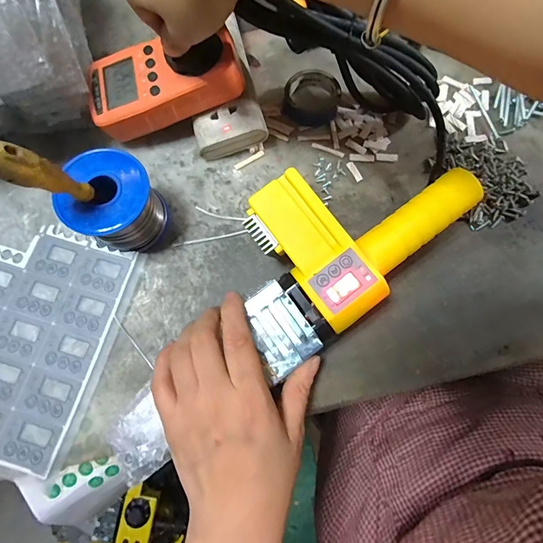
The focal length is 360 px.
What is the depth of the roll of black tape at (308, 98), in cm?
34.3
